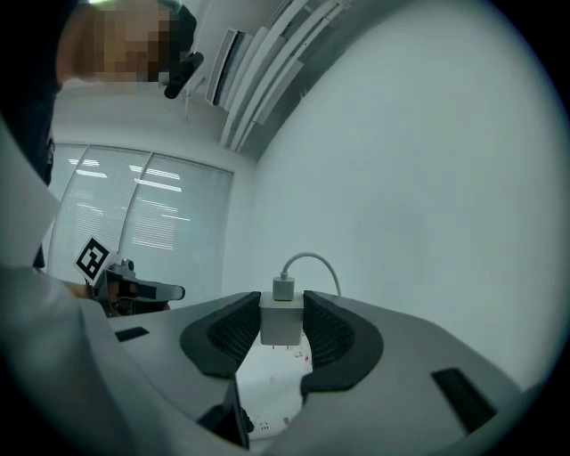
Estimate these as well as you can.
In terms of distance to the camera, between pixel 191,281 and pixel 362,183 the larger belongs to pixel 191,281.
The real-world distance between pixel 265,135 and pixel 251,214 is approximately 1.45 metres.
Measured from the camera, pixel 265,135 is 2.02 metres away.
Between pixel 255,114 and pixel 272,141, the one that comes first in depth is pixel 255,114.
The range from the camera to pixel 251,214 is 1.62 metres.
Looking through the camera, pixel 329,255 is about 0.55 metres away.
